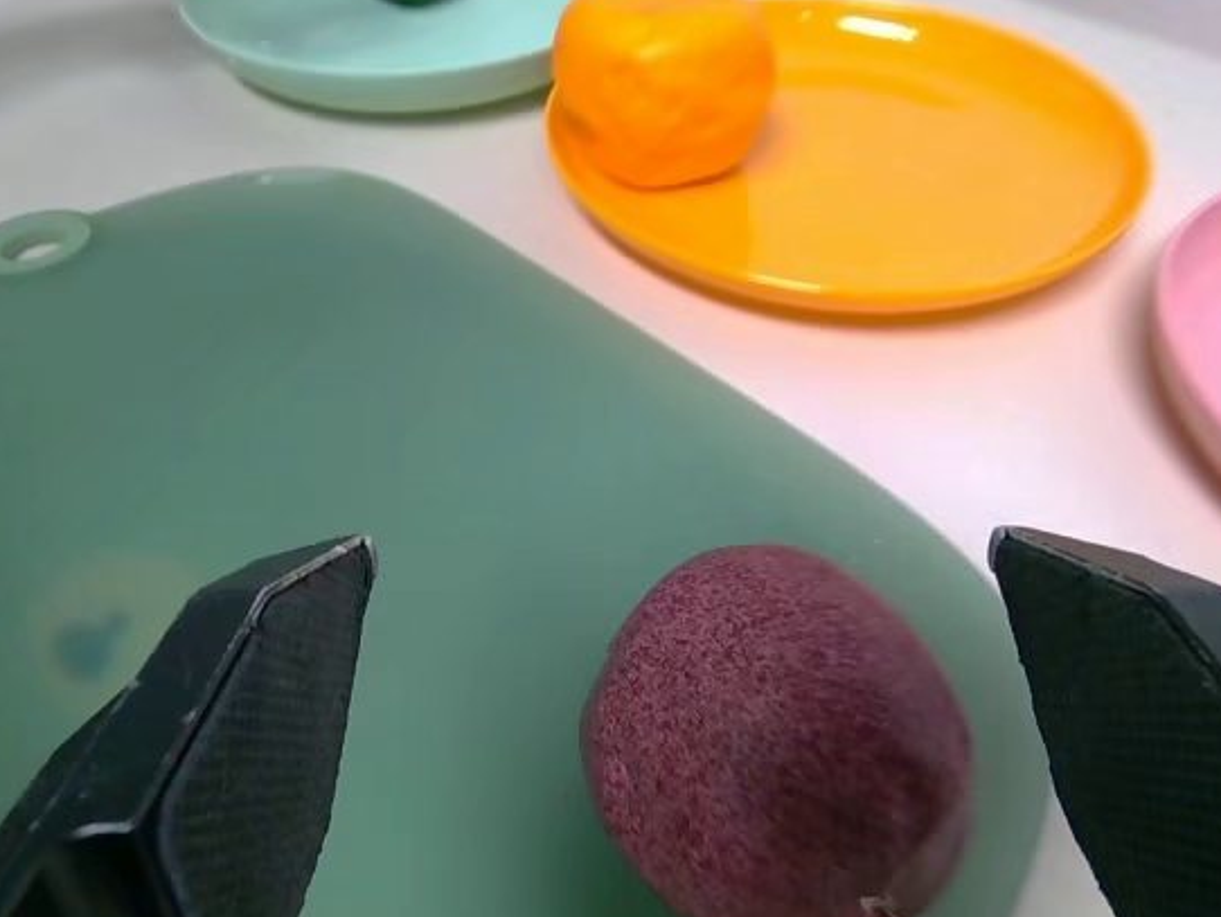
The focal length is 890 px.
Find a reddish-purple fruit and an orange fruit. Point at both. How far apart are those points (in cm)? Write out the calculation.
Reddish-purple fruit: at (780, 751), depth ≈ 12.0 cm
Orange fruit: at (661, 48), depth ≈ 26.6 cm
Gap across the image ≈ 17.1 cm
Depth gap = 26.6 - 12.0 = 14.6 cm
Total distance = √(gap across the image² + depth gap²) = √(17.1² + 14.6²) = 22.5 cm
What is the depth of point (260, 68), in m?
0.33
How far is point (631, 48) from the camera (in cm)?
26.5
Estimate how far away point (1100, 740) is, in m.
0.08
